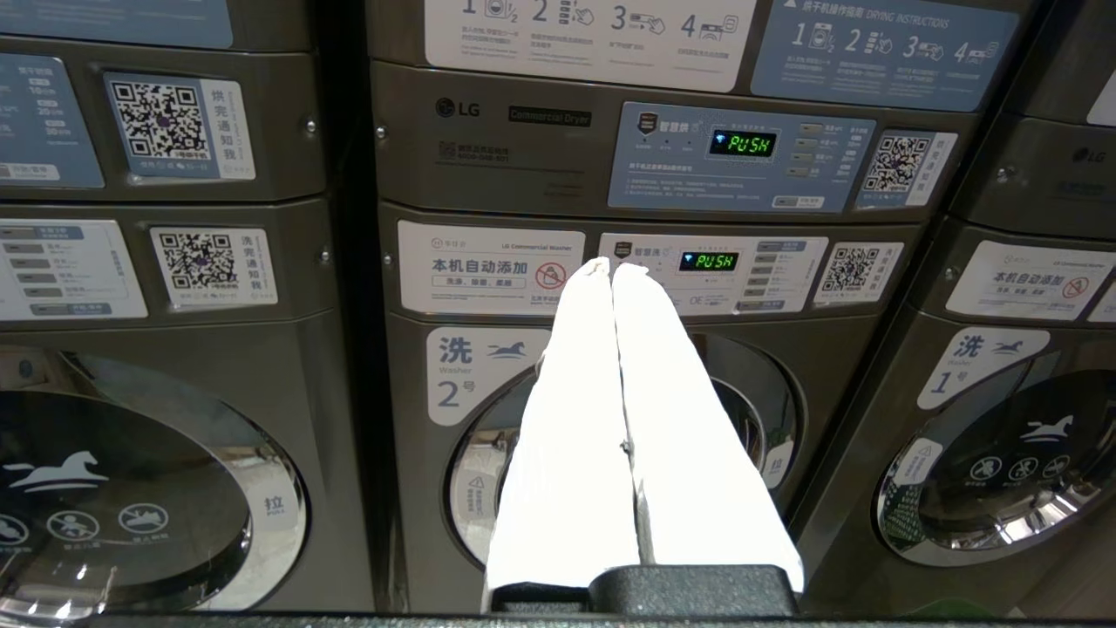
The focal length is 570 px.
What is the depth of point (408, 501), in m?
0.826
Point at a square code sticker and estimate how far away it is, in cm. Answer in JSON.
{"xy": [214, 260], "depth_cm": 56.1}
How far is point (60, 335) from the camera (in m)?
0.571
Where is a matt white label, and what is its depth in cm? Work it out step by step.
Position in the image: (637, 42)
Edge pixels: (425, 46), (744, 46)
Span in the image = 744 - 425 = 319 px
Actual span: about 28.4 cm
Depth = focal length * actual span / span in the image = 570 * 28.4 / 319 = 50.7 cm
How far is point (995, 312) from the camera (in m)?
0.760
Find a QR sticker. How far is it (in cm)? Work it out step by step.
Position in the image: (157, 105)
Edge pixels: (159, 157), (162, 84)
Span in the image = sqrt((162 - 159)^2 + (157 - 84)^2) = 73 px
Actual span: about 6.2 cm
Depth = focal length * actual span / span in the image = 570 * 6.2 / 73 = 48.4 cm
